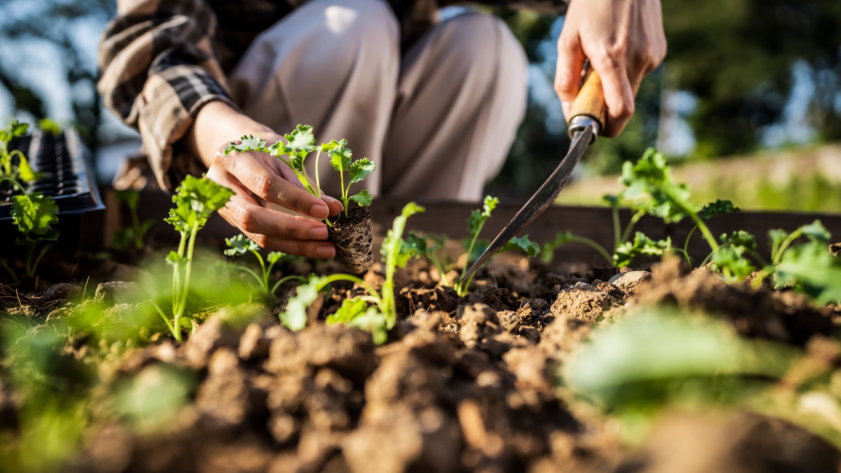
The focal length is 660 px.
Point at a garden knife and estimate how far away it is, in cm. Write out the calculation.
Location: (559, 178)
Endpoints: (465, 280), (599, 78)
Size in the image = sqrt((599 - 465)^2 + (280 - 78)^2) = 242 px
True size ≈ 19.0 cm
Distance = focal length * true size / size in the image = 660 * 19.0 / 242 = 51.8 cm
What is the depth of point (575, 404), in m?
0.29
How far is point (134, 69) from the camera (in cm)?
71.0
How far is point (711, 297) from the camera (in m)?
0.31
